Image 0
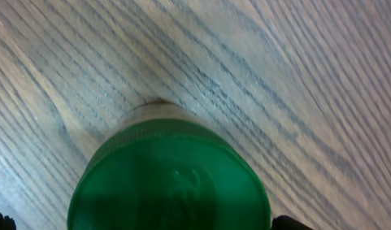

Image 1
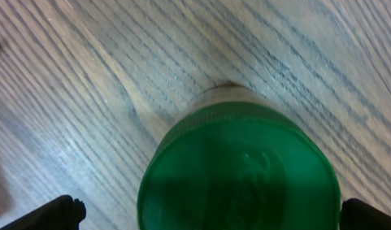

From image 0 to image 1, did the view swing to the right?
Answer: no
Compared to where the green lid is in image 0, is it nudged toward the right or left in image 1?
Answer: right
